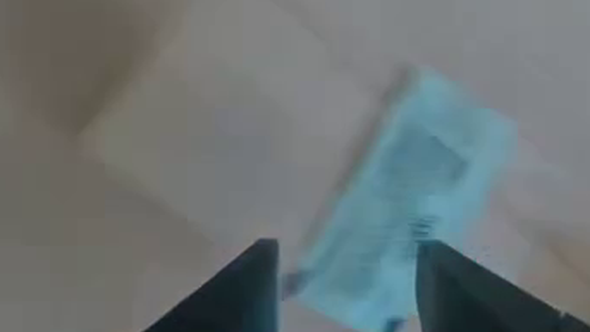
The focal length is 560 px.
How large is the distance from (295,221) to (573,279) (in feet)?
0.278

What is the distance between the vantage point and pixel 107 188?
0.109 metres

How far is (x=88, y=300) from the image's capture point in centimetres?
11.3

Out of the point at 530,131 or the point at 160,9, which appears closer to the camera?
the point at 160,9

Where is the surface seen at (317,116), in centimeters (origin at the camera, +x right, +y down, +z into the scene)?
(0.5, -1.1, 11.9)

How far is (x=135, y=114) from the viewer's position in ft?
0.352

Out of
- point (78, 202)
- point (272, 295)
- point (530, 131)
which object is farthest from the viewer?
point (530, 131)

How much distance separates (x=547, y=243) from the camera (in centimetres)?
14.7

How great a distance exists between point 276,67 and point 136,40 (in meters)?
0.028

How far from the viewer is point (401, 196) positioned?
0.427 ft

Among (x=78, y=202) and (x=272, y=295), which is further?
(x=78, y=202)

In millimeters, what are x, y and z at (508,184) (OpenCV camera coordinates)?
(53, 5, 139)

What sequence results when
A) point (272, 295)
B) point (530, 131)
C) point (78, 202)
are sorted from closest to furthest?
point (272, 295)
point (78, 202)
point (530, 131)

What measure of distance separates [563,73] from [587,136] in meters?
0.019

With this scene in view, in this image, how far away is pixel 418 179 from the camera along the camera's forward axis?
5.13 inches

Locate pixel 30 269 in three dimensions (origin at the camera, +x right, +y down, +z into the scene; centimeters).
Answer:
(-5.2, 2.0, 10.8)

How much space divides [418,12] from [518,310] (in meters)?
0.072

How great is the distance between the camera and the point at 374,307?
135 millimetres

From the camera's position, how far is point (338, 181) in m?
0.124

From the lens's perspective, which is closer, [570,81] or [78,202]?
[78,202]

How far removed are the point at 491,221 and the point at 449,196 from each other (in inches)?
0.58

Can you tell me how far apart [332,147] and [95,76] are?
0.051 metres

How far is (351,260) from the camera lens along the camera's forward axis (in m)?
0.130
